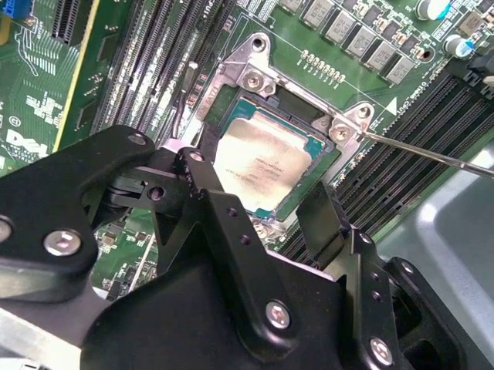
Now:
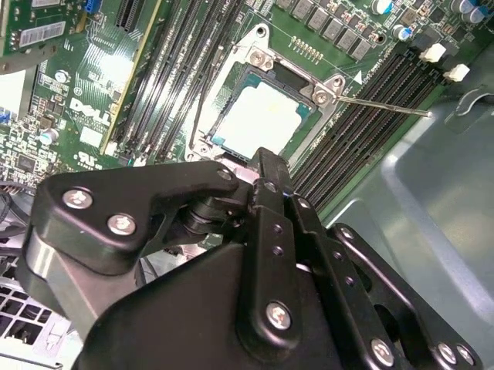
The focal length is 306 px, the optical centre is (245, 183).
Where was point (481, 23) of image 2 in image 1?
out of view
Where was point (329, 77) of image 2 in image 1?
[352, 106]
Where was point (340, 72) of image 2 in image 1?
[368, 100]
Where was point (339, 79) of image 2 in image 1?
[365, 109]
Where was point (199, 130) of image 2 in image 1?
hidden
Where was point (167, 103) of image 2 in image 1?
hidden
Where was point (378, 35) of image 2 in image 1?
[424, 49]
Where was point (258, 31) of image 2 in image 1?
[255, 43]
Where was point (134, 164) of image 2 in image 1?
hidden
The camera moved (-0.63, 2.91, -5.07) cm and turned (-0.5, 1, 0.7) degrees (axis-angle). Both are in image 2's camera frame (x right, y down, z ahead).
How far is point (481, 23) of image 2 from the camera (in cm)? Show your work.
Same point in image 1: out of view, so can't triangulate
Depth ≈ 17.3 cm
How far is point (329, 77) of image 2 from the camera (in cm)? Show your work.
Same point in image 1: (352, 106)
Lens distortion: small
Corrected for the turn = (352, 106) rotated by (0.5, -1, -0.7) degrees = (345, 102)
Shift in y = 102 - 77 = 25 px
Pixels from centre = 102 - 183 = -81 px
Depth = (focal length * move down - pixels from centre * move ahead) / shift = (306 * 2.91 - (-81) * (-5.07)) / 25 = (890.46 - 410.67) / 25 = 479.79 / 25 = 19.2 cm
